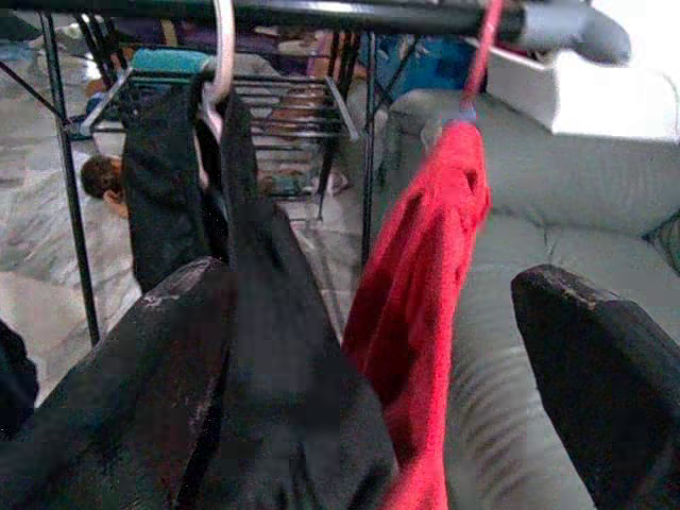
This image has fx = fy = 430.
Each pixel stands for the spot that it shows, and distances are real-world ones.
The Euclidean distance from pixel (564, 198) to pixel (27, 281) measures 1.37 m.
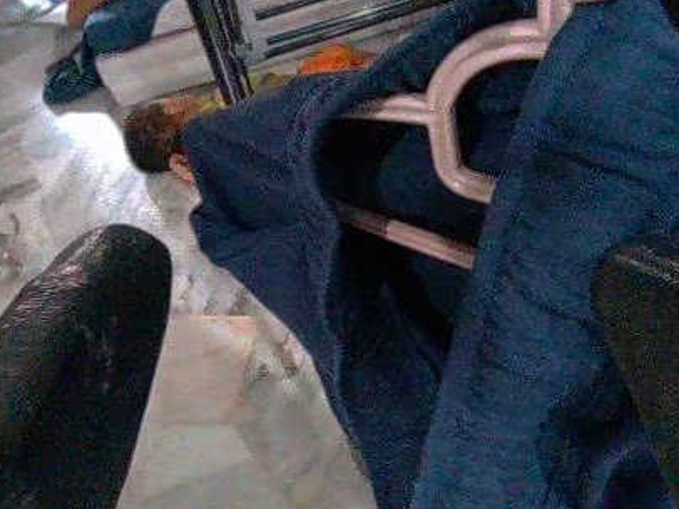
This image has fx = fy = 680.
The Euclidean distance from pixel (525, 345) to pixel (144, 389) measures 0.09 m.
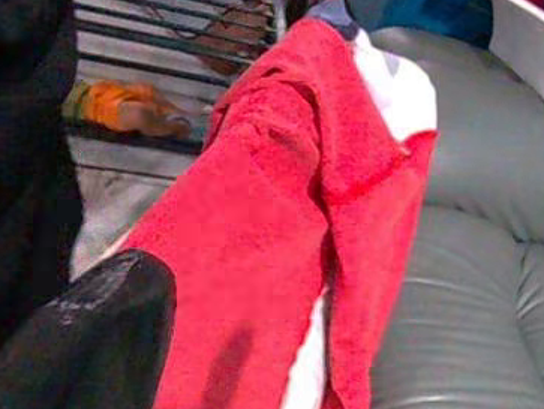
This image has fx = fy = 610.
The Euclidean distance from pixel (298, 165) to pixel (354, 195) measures 0.03 m.
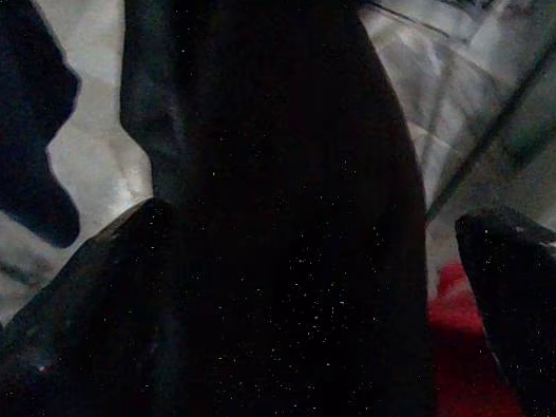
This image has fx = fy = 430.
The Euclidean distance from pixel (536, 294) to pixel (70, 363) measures 0.07 m.
